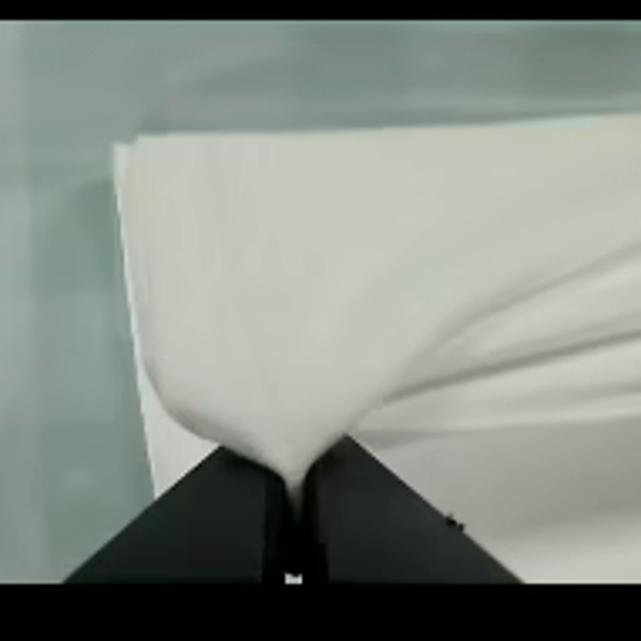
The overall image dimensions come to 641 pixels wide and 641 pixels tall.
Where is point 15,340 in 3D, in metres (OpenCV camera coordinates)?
(-0.087, 0.006, 0.228)

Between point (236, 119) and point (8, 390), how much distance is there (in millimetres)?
105

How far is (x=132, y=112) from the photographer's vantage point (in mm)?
237

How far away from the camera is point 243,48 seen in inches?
9.69

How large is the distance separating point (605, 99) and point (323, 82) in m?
0.10

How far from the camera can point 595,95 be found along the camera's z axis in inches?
10.92

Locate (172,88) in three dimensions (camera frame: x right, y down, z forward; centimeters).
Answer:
(-4.4, -6.9, 24.0)

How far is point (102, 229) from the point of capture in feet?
0.77

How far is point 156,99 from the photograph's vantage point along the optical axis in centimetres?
23.9

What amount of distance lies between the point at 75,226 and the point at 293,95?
0.08 meters

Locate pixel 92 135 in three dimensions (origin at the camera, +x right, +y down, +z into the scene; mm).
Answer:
(-67, -54, 234)

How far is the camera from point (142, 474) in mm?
238

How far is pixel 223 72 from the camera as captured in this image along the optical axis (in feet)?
0.80

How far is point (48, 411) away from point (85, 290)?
3.6cm

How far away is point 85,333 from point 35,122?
0.205ft

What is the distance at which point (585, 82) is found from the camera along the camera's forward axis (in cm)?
27.6

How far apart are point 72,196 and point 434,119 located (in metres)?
0.12

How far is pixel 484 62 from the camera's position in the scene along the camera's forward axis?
267 millimetres
